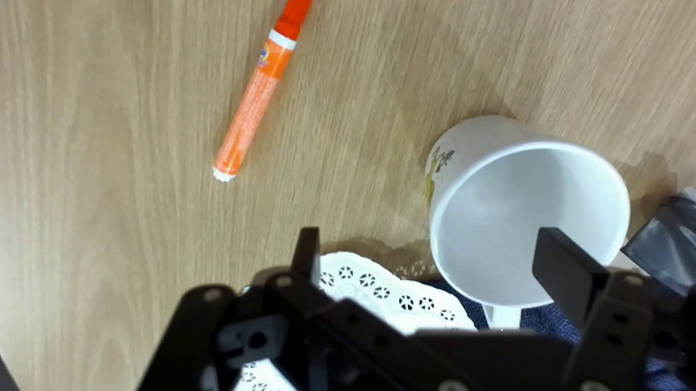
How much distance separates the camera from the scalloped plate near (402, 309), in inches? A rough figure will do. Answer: about 12 inches
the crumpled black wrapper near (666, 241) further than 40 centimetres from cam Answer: no
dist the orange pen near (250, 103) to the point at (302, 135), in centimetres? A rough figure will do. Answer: about 4 centimetres
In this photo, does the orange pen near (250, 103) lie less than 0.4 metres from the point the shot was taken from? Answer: yes
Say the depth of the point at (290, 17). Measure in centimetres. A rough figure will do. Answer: about 22 centimetres
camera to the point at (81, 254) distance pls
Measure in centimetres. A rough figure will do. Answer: about 30 centimetres
